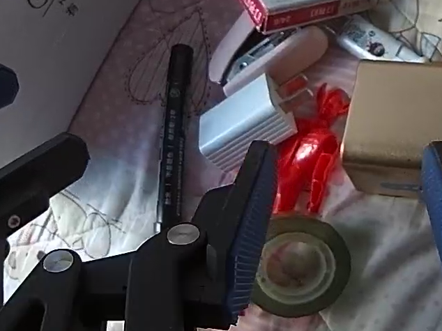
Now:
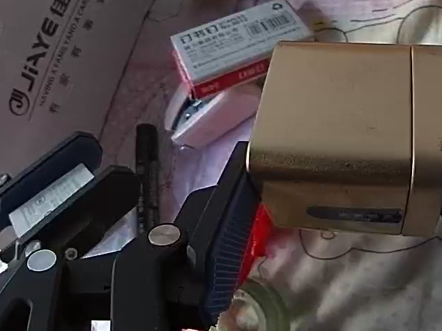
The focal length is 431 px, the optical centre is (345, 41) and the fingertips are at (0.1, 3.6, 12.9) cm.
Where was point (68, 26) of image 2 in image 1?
out of view
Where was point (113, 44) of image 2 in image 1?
out of view
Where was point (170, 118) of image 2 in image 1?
[234, 43]
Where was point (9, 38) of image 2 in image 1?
out of view
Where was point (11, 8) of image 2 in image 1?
out of view
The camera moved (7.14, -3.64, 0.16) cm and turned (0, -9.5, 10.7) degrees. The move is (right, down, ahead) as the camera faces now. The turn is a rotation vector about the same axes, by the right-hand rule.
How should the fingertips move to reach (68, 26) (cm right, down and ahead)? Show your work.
Same point in image 1: out of view, so can't triangulate
Estimated depth: about 24.4 cm
Right of the camera: about -18.4 cm
Down from the camera: about -1.0 cm
From the fingertips = (right, down, depth) - fingertips = (-18.4, -1.0, 24.4) - (0.1, 3.6, 12.9) = (-18.5, -4.6, 11.5) cm
If I closed now, would that point be between the fingertips? no
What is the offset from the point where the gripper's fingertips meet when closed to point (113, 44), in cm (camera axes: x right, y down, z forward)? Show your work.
Same point in image 1: out of view, so can't triangulate
Estimated depth: about 28.1 cm
Right of the camera: about -16.8 cm
Down from the camera: about 0.3 cm
From the fingertips = (right, down, depth) - fingertips = (-16.8, 0.3, 28.1) - (0.1, 3.6, 12.9) = (-16.9, -3.3, 15.2) cm
If I closed now, would that point be between the fingertips? no
